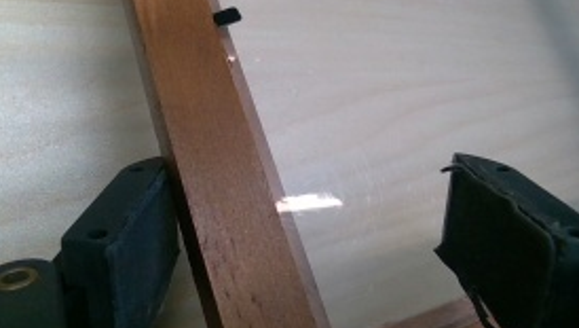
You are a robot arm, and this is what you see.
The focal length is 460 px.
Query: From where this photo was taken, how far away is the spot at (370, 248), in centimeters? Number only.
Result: 15.0
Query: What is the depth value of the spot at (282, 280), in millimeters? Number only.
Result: 80
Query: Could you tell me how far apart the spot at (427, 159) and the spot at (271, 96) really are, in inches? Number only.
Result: 2.7
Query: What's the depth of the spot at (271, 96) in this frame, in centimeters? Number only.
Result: 15.2
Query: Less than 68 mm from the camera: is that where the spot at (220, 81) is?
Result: No
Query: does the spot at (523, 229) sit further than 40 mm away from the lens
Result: Yes
